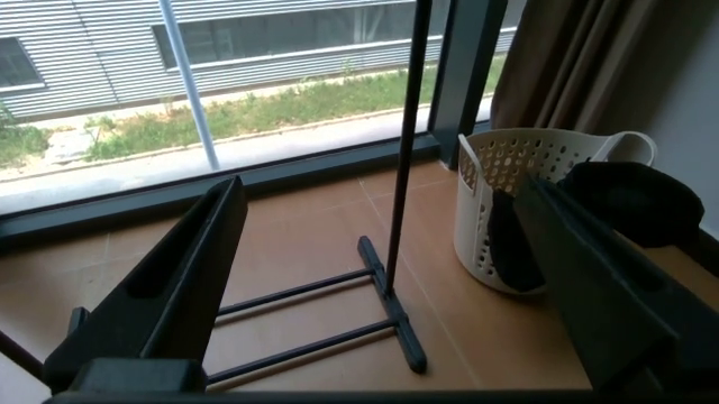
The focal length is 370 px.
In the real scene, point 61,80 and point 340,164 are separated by 35 in, point to point.
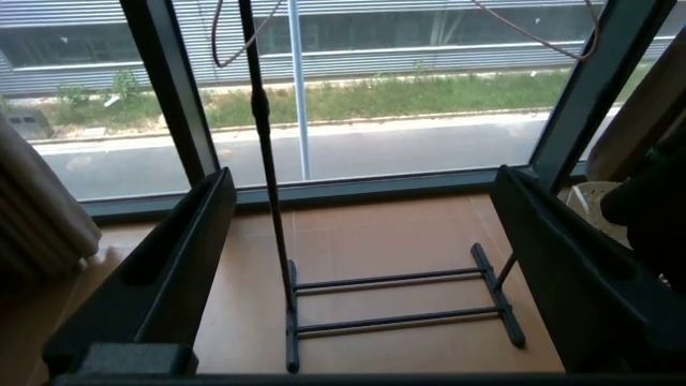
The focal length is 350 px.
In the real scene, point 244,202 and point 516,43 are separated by 49 in, point to point.
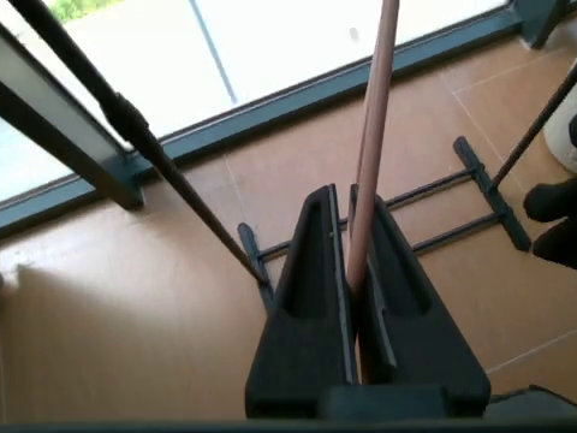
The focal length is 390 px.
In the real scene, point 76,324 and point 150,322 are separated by 9 in, point to point.
